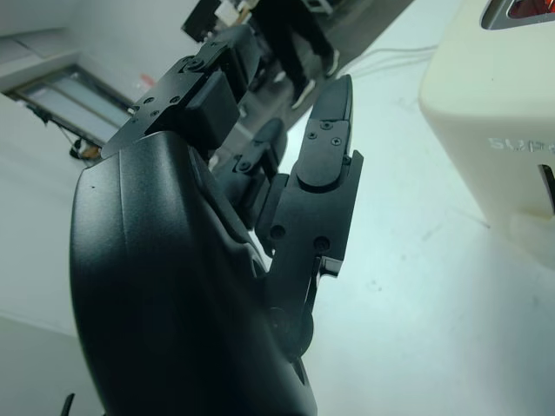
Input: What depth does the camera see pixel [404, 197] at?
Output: It's about 26.1cm away.
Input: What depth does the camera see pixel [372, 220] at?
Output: It's about 27.6cm away.
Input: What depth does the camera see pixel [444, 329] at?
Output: It's about 19.2cm away.
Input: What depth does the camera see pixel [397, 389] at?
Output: It's about 19.6cm away.
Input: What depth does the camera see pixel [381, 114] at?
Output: It's about 33.9cm away.
